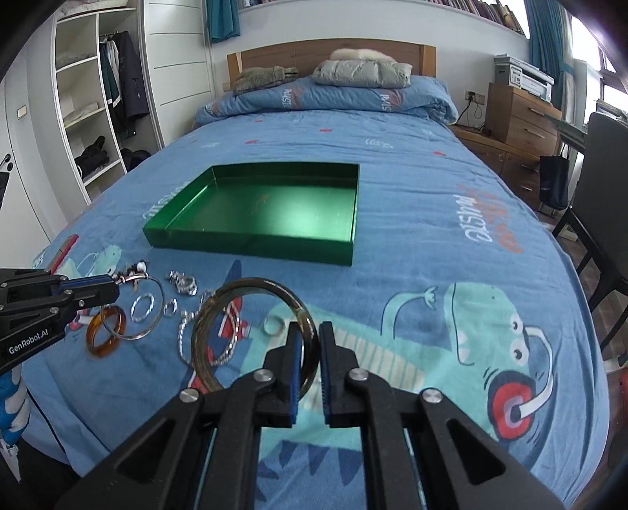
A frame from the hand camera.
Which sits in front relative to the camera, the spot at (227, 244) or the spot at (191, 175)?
the spot at (227, 244)

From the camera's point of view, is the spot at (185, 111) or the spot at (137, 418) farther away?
the spot at (185, 111)

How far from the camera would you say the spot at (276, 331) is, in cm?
21.1cm

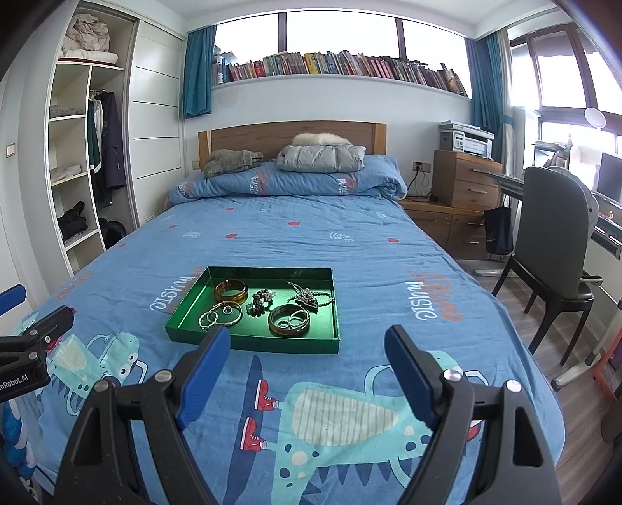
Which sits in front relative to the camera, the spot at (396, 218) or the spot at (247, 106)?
the spot at (396, 218)

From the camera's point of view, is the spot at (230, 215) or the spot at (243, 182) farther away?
the spot at (243, 182)

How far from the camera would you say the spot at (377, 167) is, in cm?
141.4cm

